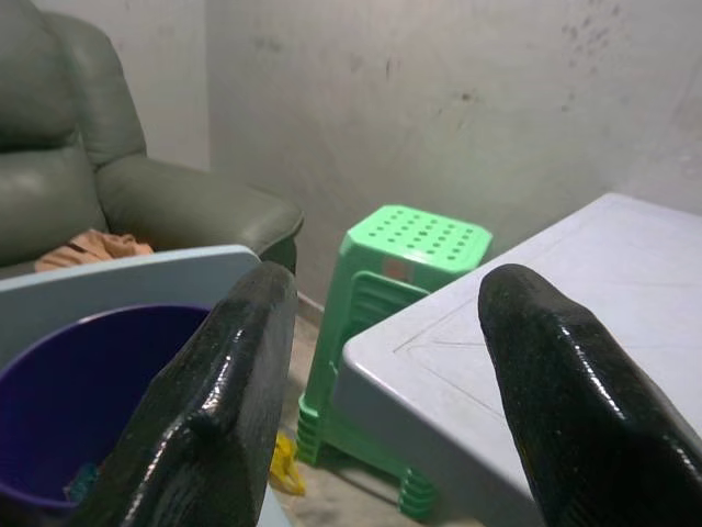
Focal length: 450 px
What distance separates the surface at (12, 499) from the camera (centimetres)? A rough figure will do. 35
The surface at (387, 333) — depth (centimetres)? A rough figure will do. 30
What's the distance from my viewpoint to the surface at (523, 60) (centimetres)? A rough figure will do. 87
Straight-line distance, the surface at (412, 137) to the surface at (12, 499) (centimetres)? A rough figure will do. 96
